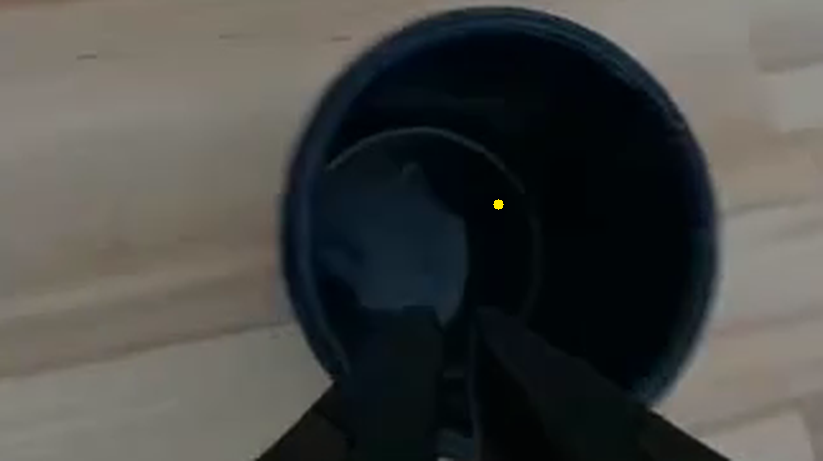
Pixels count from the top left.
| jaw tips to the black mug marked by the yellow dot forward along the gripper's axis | 15.8 cm. |
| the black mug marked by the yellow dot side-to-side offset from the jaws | Right: 2.5 cm. |
